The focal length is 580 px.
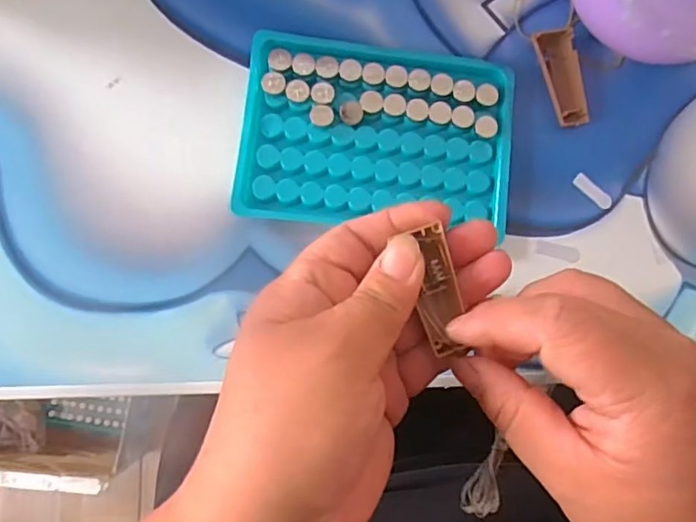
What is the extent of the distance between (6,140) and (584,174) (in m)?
0.285

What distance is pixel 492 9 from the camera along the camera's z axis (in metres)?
0.302

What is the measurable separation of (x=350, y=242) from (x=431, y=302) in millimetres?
40

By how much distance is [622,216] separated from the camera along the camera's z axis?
11.39 inches

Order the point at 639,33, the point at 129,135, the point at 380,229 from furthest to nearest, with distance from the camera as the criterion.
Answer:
the point at 129,135 > the point at 639,33 > the point at 380,229

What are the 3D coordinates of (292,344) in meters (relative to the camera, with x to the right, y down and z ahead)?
(-0.018, 0.027, 0.186)

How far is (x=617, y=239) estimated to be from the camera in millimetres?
288

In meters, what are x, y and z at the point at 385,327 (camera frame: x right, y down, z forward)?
(0.013, 0.023, 0.196)

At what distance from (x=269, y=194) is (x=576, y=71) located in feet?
0.555

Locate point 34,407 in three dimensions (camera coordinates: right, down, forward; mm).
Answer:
(-375, 176, 717)

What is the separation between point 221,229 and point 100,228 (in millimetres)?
57

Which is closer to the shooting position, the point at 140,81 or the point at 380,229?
the point at 380,229

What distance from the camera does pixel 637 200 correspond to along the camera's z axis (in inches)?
11.41

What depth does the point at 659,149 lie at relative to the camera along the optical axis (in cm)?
29.6

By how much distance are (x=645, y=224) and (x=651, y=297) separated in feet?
0.124

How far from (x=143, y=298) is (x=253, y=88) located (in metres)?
0.114

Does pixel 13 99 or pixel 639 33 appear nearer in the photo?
pixel 639 33

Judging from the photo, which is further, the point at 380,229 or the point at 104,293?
the point at 104,293

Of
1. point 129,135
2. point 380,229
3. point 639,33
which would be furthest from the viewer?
point 129,135

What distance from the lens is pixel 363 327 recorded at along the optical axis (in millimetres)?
190

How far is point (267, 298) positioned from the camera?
204 mm

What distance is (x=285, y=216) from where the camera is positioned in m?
0.283

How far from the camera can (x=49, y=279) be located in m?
0.278
